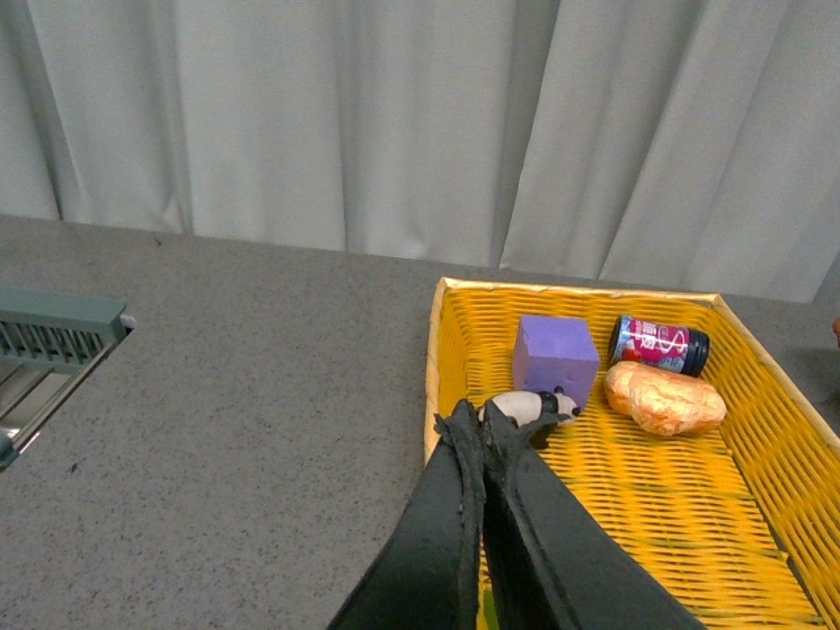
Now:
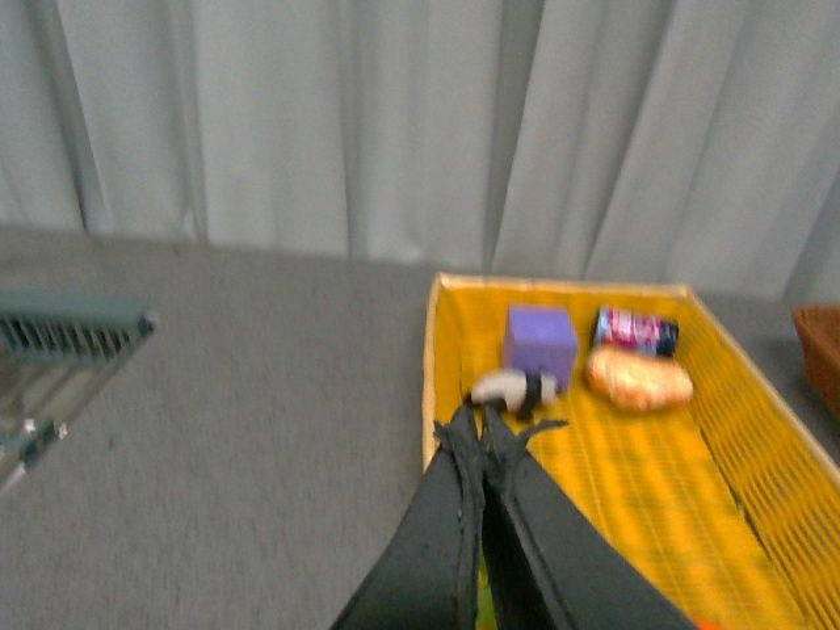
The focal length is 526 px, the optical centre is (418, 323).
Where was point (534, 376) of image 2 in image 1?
[549, 392]
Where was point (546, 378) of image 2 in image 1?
[563, 395]
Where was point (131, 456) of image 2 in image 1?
[96, 480]
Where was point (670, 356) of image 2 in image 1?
[699, 372]
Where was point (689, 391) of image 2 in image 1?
[722, 413]
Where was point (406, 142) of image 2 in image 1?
[409, 128]
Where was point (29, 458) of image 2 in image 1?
out of view
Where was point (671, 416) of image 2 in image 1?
[701, 441]
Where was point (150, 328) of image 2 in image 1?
[126, 331]
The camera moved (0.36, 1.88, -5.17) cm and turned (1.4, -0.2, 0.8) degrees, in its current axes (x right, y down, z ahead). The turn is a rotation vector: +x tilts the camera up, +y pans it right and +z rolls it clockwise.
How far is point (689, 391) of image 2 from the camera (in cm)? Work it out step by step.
Match in image 1: (722, 413)
Lens distortion: small
Without the rotation = (722, 413) rotated by (-1.4, 0.2, -0.8) degrees = (727, 422)
Disparity in x = 727 - 689 = 38 px
Pixels from centre = 727 - 418 = 309 px
Depth = (focal length · move right - pixels from centre · move ahead) / disparity = (526 · 0.36 - 309 · (-5.17)) / 38 = (189.36 - (-1597.53)) / 38 = 1786.89 / 38 = 47.0 cm
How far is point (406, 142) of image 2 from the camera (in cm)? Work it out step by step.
Match in image 1: (409, 128)
Lens distortion: small
Without the rotation = (409, 128) rotated by (-1.4, 0.2, -0.8) degrees = (408, 143)
Disparity in x = 408 - 406 = 2 px, too small to triangulate
Depth by eye ≈ 64.1 cm
